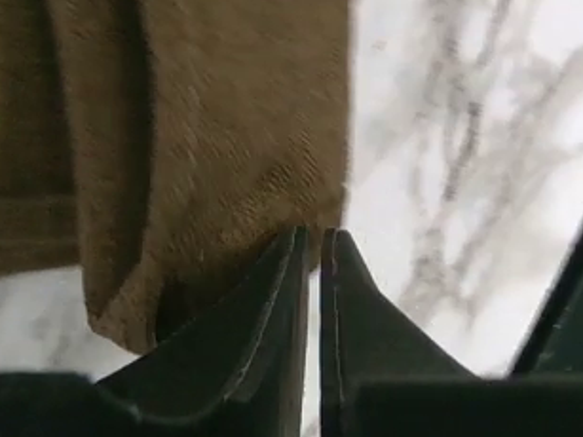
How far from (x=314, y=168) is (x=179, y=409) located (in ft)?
0.39

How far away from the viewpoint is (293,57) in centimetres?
15.1

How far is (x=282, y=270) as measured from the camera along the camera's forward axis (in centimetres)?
12.1

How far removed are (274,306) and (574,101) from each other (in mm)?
160

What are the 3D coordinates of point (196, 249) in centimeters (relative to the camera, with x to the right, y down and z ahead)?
(-1.8, 0.6, 14.7)

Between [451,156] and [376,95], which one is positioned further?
[451,156]

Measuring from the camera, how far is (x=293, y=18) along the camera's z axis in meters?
0.15

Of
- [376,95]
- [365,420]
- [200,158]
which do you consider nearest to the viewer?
[365,420]

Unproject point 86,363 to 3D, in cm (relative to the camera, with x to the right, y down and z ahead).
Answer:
(-5.0, 3.5, 19.1)

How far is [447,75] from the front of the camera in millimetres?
199

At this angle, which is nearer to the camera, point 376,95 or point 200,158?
point 200,158

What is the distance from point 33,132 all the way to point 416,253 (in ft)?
0.40

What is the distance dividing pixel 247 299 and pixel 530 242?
0.543ft

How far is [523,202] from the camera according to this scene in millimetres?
237

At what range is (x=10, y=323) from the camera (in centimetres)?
17.7

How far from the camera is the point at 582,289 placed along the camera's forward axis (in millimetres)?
272

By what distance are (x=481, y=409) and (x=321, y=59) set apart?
0.422 ft

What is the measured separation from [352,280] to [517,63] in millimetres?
124

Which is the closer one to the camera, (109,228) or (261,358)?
(261,358)

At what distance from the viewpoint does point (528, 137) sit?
0.23 metres

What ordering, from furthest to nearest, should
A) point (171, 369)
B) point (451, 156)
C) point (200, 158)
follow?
point (451, 156), point (200, 158), point (171, 369)

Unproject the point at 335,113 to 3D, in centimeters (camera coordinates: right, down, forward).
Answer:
(1.0, -2.3, 15.9)

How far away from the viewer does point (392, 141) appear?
0.662 feet
